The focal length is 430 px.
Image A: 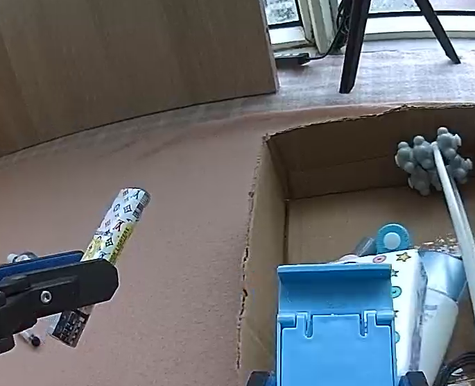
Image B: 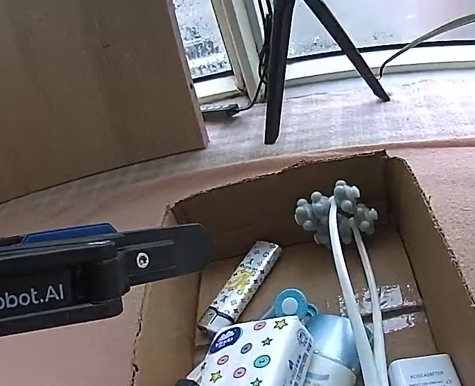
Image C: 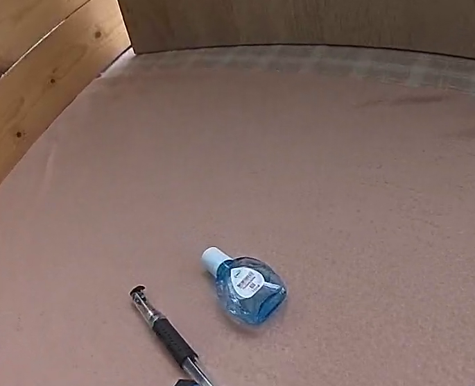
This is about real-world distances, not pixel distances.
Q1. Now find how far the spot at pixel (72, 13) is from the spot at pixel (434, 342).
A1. 0.544 m

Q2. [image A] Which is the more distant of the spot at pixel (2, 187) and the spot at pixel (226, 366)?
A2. the spot at pixel (2, 187)

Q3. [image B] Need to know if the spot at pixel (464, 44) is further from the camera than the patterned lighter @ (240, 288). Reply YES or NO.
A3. YES

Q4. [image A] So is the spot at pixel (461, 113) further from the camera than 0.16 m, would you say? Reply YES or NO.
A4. YES

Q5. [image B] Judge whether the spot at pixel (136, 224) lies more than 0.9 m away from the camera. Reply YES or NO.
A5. NO

